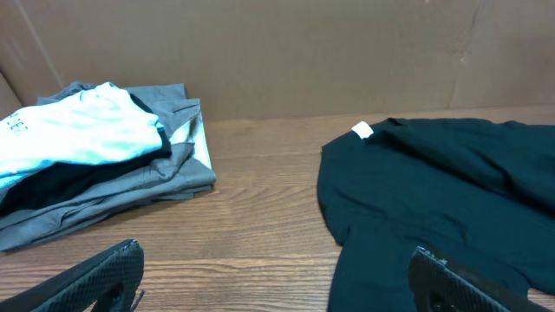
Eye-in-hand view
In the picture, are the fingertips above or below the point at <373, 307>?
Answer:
above
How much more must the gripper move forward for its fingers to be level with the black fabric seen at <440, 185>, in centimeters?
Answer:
25.7 cm
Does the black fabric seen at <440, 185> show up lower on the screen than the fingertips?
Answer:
no
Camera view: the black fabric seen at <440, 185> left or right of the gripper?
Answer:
right
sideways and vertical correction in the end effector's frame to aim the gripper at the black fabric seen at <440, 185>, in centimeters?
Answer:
22.2 cm right, 13.3 cm down
